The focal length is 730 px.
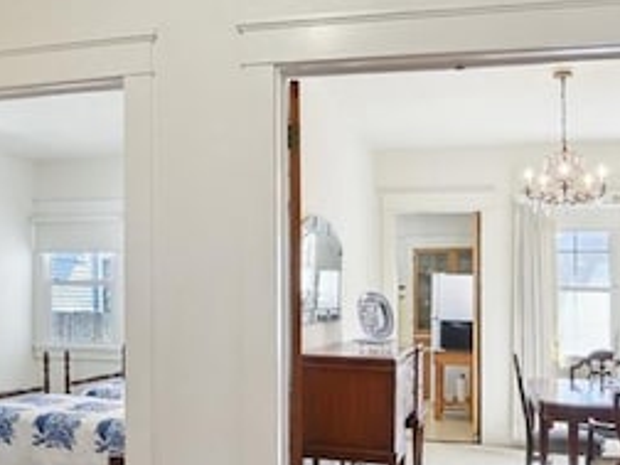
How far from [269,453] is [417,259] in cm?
584

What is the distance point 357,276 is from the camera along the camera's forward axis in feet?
20.6

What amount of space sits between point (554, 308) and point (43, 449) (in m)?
4.60

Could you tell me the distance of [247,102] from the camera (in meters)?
2.73

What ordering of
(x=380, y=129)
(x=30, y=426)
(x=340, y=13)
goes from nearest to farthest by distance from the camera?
(x=340, y=13), (x=30, y=426), (x=380, y=129)

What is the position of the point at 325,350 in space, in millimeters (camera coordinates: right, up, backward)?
(84, -716, -4322)

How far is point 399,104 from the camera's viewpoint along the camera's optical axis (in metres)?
5.50

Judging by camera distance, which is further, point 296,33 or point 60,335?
point 60,335

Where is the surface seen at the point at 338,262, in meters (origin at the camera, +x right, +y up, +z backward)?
(0.19, -0.23, -5.30)

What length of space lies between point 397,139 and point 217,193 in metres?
4.10

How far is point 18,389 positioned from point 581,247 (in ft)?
17.5

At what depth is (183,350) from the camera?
269cm

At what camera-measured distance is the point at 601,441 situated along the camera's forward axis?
4664mm

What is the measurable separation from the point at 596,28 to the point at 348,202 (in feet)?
11.2

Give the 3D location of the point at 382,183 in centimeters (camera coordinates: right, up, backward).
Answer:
(66, 42, -711)

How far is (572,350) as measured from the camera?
6.75 m

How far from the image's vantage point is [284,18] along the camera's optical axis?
2.72 meters

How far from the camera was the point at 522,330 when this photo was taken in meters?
6.75

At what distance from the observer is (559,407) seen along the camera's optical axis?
13.0 feet

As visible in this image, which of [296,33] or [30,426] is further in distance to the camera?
[30,426]

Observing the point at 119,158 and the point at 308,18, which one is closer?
the point at 308,18

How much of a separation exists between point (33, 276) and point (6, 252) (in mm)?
425

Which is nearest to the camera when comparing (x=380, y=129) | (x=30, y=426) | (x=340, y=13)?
(x=340, y=13)
